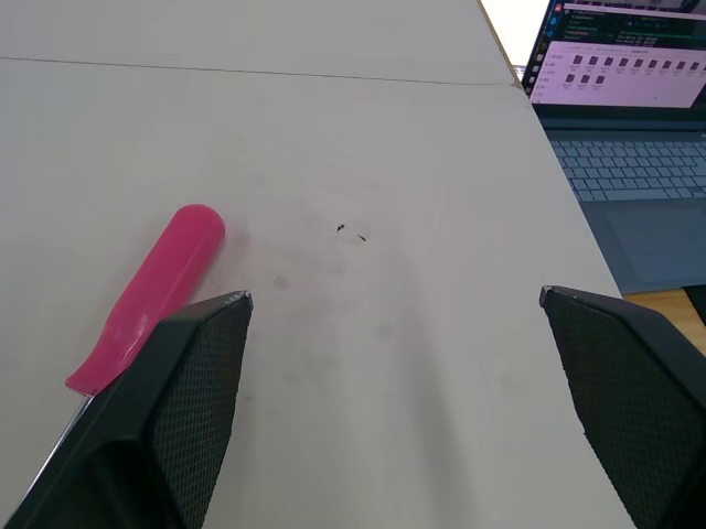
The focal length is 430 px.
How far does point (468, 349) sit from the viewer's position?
7.56 inches

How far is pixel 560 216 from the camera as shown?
0.812ft

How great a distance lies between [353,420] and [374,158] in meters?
0.151

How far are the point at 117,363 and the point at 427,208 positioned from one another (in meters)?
0.164

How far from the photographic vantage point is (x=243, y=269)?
202mm

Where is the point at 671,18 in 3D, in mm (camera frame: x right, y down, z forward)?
(396, -308, 545)

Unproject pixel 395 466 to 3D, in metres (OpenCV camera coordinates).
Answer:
(0.014, 0.076, 0.161)

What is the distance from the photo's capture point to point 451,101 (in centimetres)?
29.8

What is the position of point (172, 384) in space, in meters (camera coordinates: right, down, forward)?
(-0.026, 0.017, 0.061)

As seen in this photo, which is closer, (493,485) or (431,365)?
(493,485)

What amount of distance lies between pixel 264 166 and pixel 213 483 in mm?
191

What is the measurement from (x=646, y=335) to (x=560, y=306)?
2.5 cm

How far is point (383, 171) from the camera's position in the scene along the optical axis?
0.822 feet

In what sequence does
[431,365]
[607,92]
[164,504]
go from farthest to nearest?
[607,92]
[431,365]
[164,504]

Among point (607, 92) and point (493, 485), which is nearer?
point (493, 485)

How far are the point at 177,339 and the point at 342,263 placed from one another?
0.144 meters

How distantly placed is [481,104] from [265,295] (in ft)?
0.680

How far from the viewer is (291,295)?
19.8 cm

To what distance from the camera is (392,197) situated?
23.9 cm

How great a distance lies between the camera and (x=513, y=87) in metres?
0.319

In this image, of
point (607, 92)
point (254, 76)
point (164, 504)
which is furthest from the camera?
point (607, 92)

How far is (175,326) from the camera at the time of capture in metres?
0.073

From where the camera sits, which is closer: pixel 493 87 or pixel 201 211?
pixel 201 211
